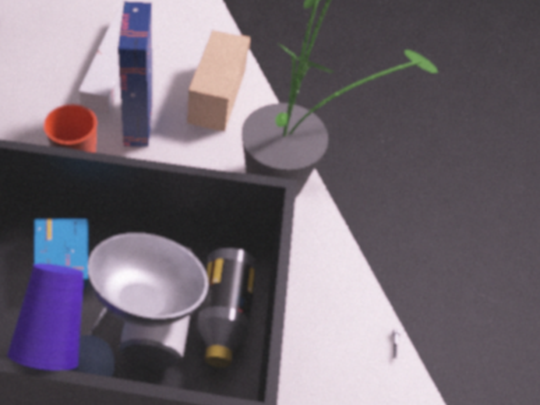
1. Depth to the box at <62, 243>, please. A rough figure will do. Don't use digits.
ninety-two centimetres
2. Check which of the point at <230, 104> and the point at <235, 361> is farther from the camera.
the point at <230, 104>
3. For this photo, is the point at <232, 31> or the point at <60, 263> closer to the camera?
the point at <60, 263>
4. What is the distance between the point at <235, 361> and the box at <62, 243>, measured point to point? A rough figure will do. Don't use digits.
twenty-six centimetres
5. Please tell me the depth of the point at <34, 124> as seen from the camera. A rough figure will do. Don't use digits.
one hundred eight centimetres
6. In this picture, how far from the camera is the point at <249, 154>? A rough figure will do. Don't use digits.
ninety-seven centimetres
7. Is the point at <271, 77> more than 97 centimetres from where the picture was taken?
yes
